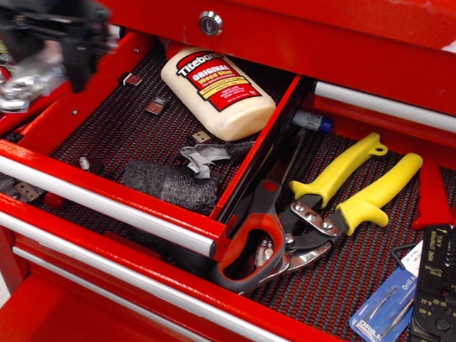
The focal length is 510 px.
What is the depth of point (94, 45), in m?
0.327
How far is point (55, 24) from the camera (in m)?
0.333
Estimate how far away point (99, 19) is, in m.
0.306
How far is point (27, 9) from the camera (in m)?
0.314
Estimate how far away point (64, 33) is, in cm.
32.7
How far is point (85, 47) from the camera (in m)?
0.331
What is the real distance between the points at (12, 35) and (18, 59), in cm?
2.1
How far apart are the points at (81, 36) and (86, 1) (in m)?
0.022
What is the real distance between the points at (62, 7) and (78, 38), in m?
0.020
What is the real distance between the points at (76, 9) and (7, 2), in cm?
4.6
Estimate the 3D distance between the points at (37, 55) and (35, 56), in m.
0.002
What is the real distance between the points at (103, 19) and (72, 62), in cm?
4.1
